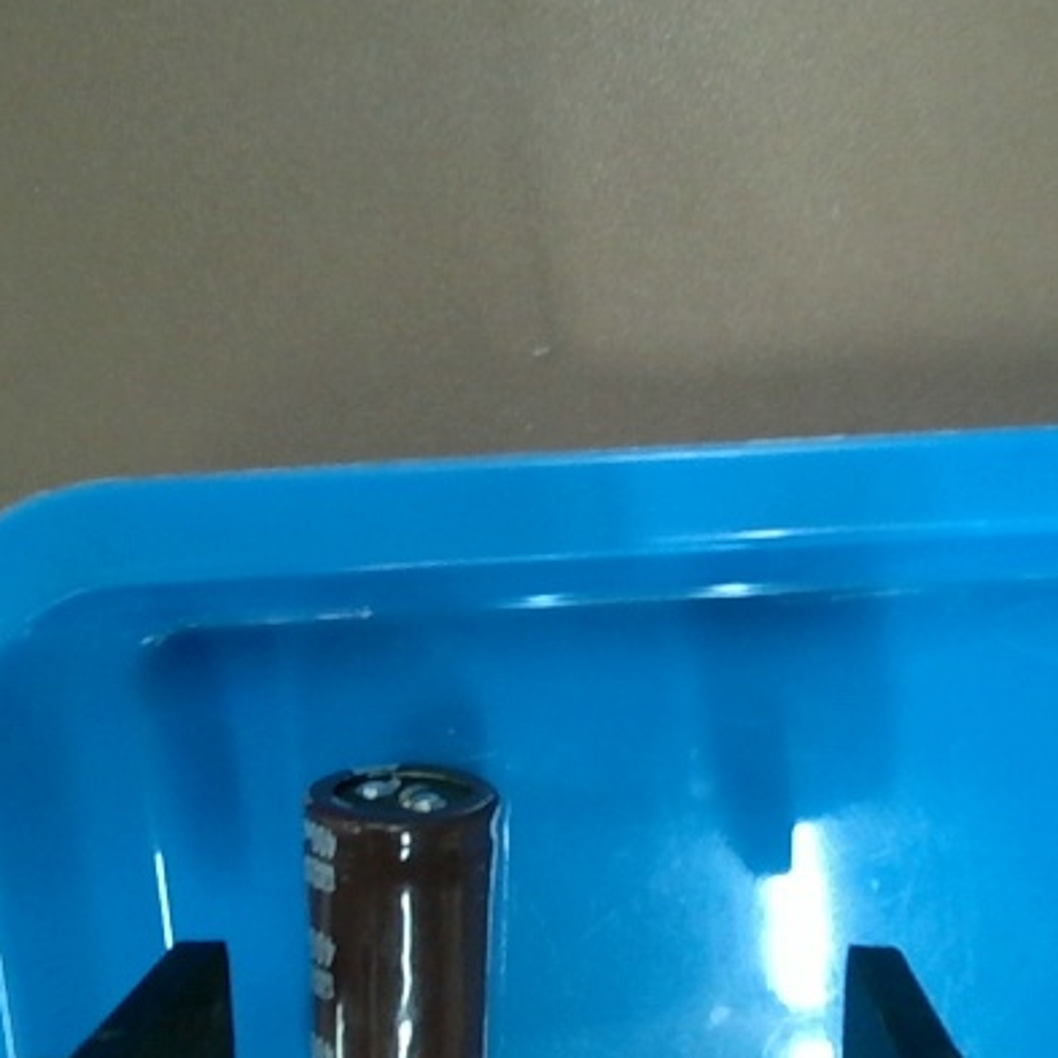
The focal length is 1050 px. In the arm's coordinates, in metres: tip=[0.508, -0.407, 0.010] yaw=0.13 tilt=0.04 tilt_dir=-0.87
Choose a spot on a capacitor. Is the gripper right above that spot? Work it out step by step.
Capacitor: at (399, 986)
Going straight down, the gripper lands at: (541, 956)
Error right in the picture ≈ -0.020 m
Error up in the picture ≈ 0.010 m (as if seen from straight overhead; perspective puts the point's pixel below the landing spot)
Picture right, in the arm's axes = (cos(yaw), sin(yaw)) = (cos(0.13), sin(0.13)) = (0.992, 0.130)
Picture up, in the arm's axes = (-sin(yaw), cos(yaw)) = (-0.130, 0.992)
Move = error right × picture right + error up × picture up = -0.020 × (0.992, 0.130) + 0.010 × (-0.130, 0.992) = (-0.021, 0.007) m
Goal = tip + move = (0.508, -0.407) + (-0.021, 0.007) = (0.487, -0.400) m
Length of the move = √((-0.021)² + 0.007²) = 0.022 m
Lined up (within 0.02 m)? 0.022 ≥ 0.02, so no
